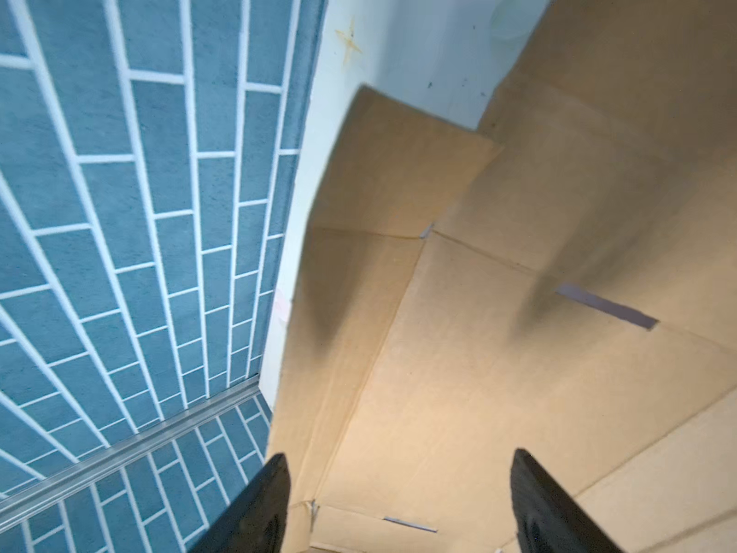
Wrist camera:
* **the spot at (x=639, y=296) camera range:** 104 mm
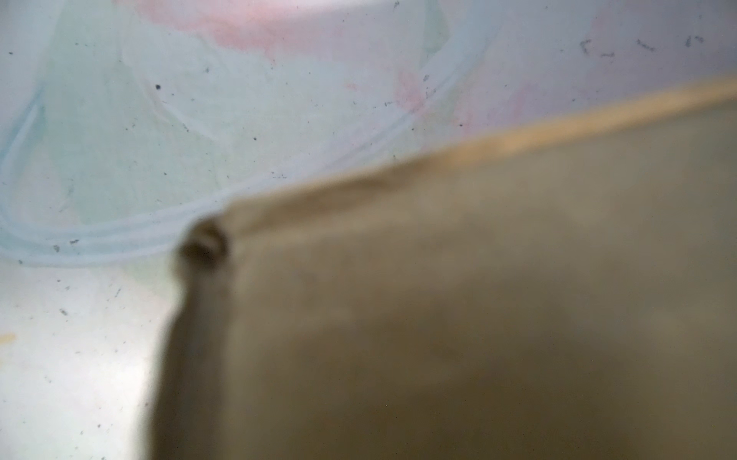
* **the spot at (x=585, y=76) camera range:** 129 mm
